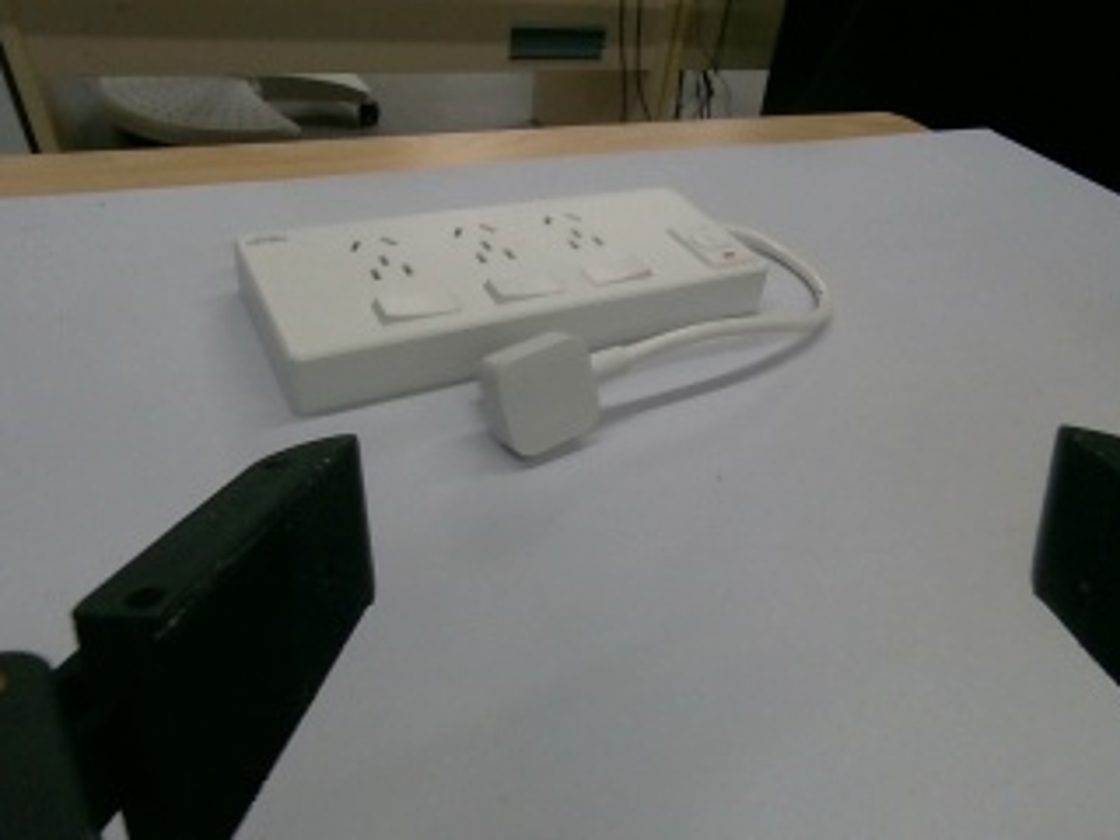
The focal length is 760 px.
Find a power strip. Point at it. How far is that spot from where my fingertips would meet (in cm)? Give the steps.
Where the fingertips would meet: at (688, 470), depth ≈ 11.4 cm
Power strip: at (390, 299), depth ≈ 27.8 cm
Forward = object depth - fingertip depth = 27.8 - 11.4 = 16.4 cm
Right of the fingertips ≈ -9.5 cm
Down from the fingertips ≈ -5.2 cm
Total distance = sqrt(forward^2 + right^2 + down^2) = sqrt(16.4^2 + (-9.5)^2 + (-5.2)^2) = 19.7 cm
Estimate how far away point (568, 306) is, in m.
0.30
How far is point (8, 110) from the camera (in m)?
1.17
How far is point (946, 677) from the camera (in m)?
0.23
